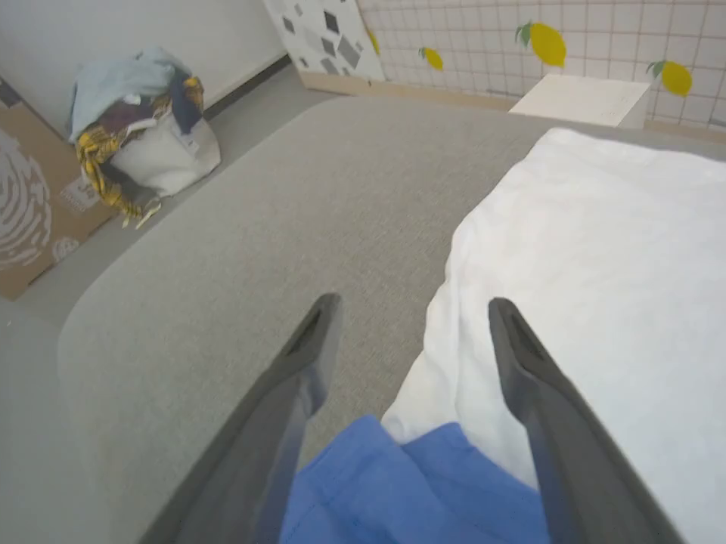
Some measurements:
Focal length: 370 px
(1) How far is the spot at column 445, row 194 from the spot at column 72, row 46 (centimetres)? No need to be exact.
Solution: The distance is about 160 centimetres.
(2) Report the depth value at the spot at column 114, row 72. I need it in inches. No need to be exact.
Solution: About 46 inches.
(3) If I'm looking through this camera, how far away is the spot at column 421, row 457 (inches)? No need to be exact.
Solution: Depth: 7 inches.
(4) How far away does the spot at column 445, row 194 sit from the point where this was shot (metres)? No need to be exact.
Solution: The spot at column 445, row 194 sits about 0.31 metres away.
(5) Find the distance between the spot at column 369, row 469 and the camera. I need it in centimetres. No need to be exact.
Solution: Estimated at 19 centimetres.
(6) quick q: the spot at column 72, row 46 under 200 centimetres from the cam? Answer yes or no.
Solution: yes
